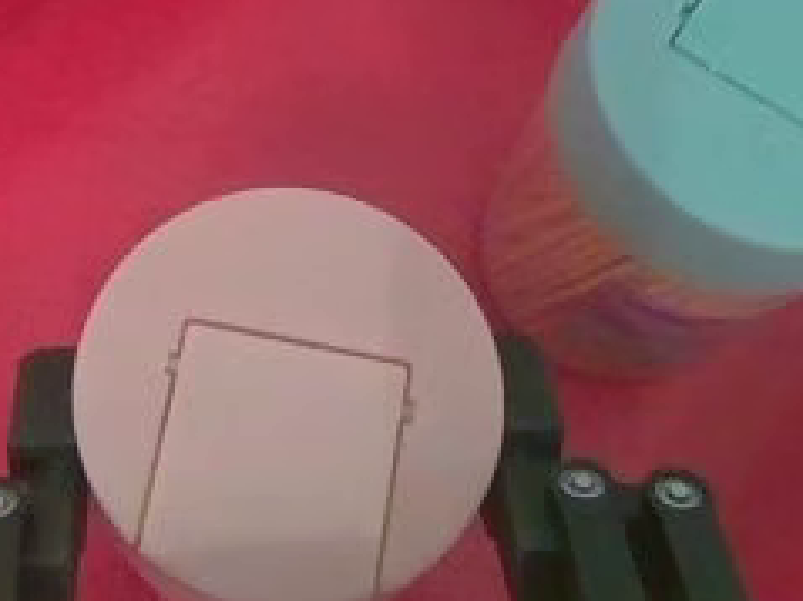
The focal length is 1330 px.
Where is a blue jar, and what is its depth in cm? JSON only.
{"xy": [757, 132], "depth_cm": 16.2}
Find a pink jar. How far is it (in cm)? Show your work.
Location: (287, 424)
Edge pixels: (164, 227), (411, 579)
Size in the image = √((411 − 164)² + (579 − 227)²) = 430 px
Physical size ≈ 4.9 cm
Depth = focal length × physical size ÷ size in the image = 1330 × 4.9 ÷ 430 = 15.2 cm
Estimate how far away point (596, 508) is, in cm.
14.4
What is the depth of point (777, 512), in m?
0.212
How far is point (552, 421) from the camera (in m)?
0.154
